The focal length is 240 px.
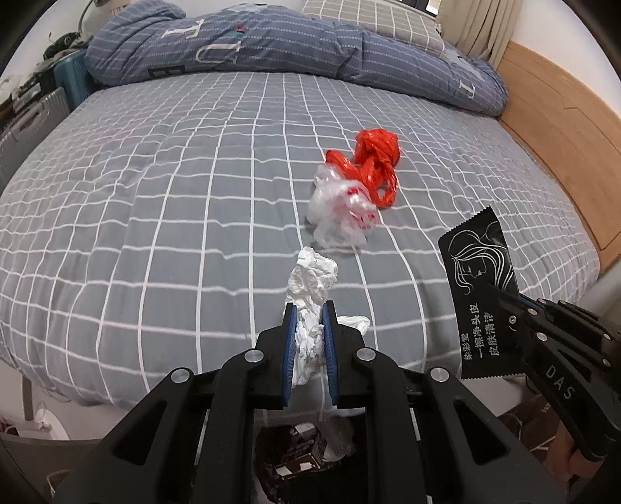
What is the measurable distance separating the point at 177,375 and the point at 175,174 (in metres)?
0.259

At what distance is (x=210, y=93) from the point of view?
44.9 cm

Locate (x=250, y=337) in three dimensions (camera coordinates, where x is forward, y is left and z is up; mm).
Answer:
(165, 43, -61)

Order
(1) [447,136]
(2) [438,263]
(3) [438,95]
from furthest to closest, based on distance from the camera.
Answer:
1. (3) [438,95]
2. (1) [447,136]
3. (2) [438,263]

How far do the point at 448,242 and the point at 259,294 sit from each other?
15.6 cm

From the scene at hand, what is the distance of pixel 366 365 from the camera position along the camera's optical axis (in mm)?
70

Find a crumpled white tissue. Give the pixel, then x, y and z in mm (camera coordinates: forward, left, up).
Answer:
[311, 283], at (107, -1, -13)

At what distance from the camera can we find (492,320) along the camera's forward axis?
0.122 metres

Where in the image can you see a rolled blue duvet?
[272, 47]

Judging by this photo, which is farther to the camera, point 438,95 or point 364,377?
point 438,95

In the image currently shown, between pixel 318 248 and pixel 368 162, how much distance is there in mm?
126

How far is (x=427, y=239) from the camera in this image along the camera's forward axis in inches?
9.78

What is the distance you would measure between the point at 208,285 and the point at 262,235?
72 millimetres

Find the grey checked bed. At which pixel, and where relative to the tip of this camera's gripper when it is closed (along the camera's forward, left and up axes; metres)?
(155, 194), offset (0.092, 0.171, 0.102)

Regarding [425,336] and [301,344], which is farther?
[425,336]

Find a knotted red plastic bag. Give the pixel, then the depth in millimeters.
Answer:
(373,163), 257 millimeters

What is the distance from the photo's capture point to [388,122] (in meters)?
0.463

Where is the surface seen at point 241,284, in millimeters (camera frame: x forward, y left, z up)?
(187, 54, -24)

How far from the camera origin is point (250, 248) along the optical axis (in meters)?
0.211

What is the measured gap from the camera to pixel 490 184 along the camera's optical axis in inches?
15.14

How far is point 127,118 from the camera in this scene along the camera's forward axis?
0.356 meters

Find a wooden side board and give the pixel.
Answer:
[563,128]
